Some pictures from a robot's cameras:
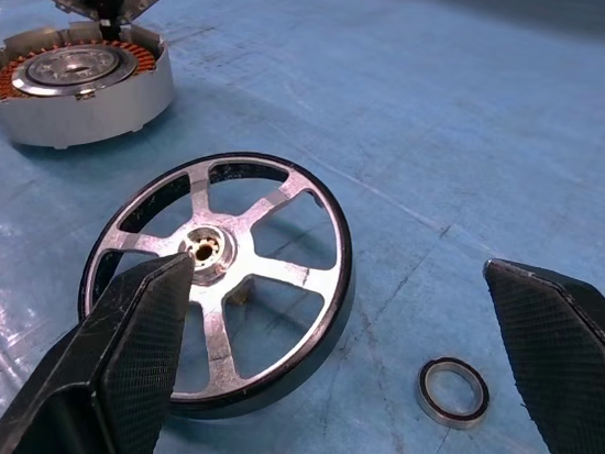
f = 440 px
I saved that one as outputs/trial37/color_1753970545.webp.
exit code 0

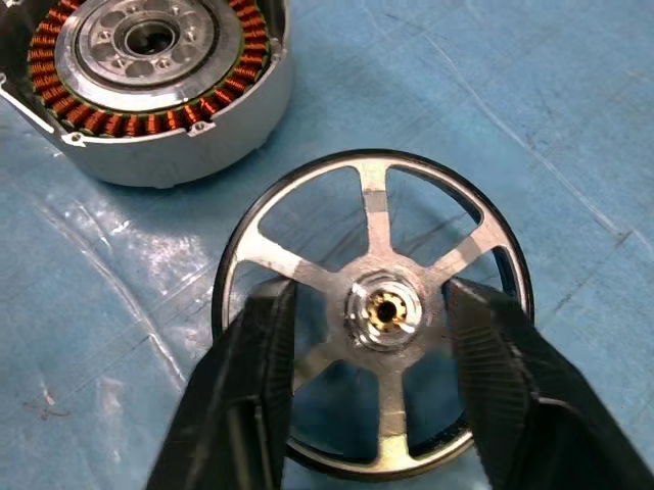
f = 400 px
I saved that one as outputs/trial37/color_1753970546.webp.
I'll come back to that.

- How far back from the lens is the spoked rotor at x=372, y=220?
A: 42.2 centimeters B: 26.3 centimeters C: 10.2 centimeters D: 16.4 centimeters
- C
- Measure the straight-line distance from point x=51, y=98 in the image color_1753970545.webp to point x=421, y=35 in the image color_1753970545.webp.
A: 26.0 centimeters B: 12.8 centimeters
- A
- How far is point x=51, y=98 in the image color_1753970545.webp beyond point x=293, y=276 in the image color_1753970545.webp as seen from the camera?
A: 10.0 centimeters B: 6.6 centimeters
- B
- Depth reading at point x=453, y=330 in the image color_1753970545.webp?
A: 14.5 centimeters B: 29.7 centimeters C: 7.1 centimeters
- A
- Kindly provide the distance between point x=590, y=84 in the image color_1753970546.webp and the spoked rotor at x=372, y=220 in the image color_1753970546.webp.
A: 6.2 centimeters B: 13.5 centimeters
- B
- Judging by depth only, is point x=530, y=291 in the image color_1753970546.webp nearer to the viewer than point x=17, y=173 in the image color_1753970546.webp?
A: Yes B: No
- A
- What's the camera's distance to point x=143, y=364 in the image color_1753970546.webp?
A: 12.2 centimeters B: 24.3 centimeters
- A
